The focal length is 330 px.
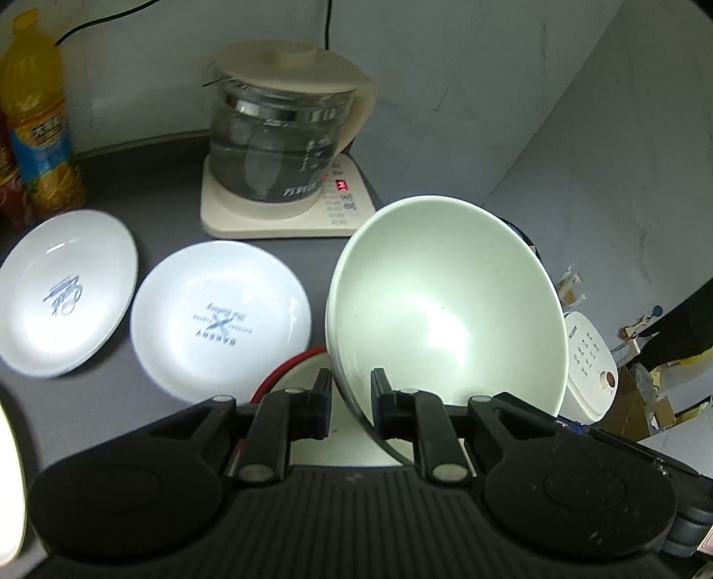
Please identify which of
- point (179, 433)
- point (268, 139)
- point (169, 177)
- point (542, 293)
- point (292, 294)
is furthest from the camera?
point (169, 177)

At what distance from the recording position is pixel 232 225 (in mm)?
351

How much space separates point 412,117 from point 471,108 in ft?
0.475

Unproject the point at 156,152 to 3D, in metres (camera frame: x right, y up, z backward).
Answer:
(-0.273, 0.201, -0.375)

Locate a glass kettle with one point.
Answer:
[285,147]

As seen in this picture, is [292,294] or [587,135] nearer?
[292,294]

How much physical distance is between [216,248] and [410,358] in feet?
0.762

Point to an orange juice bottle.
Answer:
(40, 129)

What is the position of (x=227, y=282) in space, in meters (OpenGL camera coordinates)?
(-0.129, 0.016, -0.330)

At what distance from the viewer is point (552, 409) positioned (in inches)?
6.10

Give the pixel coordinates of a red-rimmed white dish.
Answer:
(308,383)

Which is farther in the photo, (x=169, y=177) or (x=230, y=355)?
(x=169, y=177)

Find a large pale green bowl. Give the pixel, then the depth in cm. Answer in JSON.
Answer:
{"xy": [446, 307], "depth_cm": 21.2}

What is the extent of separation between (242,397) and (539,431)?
0.251 meters

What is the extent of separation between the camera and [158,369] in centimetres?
24.8

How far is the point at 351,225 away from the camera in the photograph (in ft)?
1.333

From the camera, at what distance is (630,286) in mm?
598

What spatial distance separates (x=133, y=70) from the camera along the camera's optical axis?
26.6 centimetres

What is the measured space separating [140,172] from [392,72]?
1.349 ft

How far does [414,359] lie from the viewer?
204 millimetres

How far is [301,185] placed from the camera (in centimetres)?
34.0
